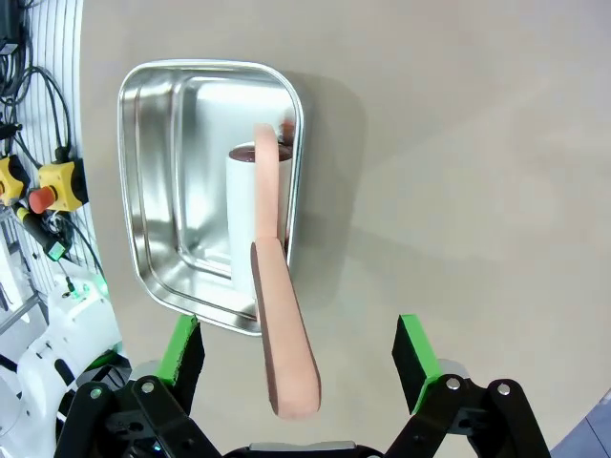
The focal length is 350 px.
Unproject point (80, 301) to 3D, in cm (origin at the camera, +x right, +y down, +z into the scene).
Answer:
(-44.7, 13.4, 57.7)

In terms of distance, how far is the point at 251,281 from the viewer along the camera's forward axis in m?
0.23

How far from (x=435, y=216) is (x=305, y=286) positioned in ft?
0.39

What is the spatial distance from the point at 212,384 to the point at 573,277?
401 mm

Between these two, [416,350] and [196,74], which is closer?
[416,350]

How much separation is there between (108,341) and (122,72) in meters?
0.56

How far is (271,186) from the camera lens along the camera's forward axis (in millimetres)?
190

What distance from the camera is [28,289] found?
737 mm

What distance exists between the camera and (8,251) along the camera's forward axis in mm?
660

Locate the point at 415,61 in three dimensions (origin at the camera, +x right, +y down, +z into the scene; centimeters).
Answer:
(6.8, -10.7, 18.8)

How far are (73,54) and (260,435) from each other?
0.64m

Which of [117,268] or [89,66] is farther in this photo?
[117,268]

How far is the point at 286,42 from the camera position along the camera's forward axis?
0.669 feet

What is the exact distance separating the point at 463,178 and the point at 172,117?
0.21 m

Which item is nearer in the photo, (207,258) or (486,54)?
(486,54)

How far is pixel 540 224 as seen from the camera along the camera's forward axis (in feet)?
0.68

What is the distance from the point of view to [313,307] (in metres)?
0.29

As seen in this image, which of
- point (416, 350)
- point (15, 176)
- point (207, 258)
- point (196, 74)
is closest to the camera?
point (416, 350)

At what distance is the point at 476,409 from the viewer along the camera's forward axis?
8.7cm

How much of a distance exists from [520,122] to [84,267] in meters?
0.74

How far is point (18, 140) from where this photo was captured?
51.8 centimetres

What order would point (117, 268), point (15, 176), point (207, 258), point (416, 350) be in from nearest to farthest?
point (416, 350) → point (207, 258) → point (117, 268) → point (15, 176)

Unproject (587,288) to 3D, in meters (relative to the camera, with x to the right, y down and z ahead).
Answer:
(0.228, 0.044, 0.212)
